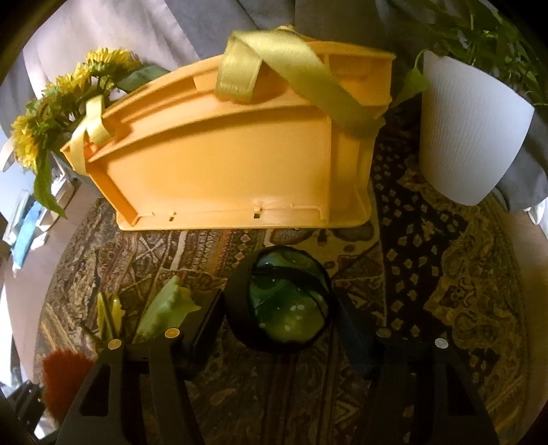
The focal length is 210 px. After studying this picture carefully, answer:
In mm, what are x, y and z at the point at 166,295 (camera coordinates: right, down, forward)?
(-77, 42, 129)

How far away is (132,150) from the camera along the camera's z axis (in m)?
0.134

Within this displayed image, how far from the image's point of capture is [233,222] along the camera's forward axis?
188 millimetres

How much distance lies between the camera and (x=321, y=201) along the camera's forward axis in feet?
0.559

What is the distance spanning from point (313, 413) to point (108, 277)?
0.822 ft

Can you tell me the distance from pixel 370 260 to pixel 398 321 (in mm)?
56

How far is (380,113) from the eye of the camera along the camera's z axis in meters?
0.092

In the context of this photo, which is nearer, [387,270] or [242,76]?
[242,76]

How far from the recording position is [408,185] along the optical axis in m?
0.203

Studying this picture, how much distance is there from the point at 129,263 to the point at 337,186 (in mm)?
228

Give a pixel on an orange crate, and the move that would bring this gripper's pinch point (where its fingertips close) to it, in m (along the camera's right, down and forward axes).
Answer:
[233,164], offset (-0.033, -0.089, 0.018)

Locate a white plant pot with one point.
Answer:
(469, 137)

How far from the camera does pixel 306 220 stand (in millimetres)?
177

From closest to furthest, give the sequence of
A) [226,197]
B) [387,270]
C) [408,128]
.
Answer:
[387,270] → [226,197] → [408,128]

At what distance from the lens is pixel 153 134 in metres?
0.113

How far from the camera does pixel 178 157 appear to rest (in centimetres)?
14.2

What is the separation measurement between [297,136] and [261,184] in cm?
5.4

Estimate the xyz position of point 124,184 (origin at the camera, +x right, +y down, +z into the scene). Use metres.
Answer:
(-0.157, -0.052, 0.172)

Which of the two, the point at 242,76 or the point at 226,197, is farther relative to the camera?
the point at 226,197
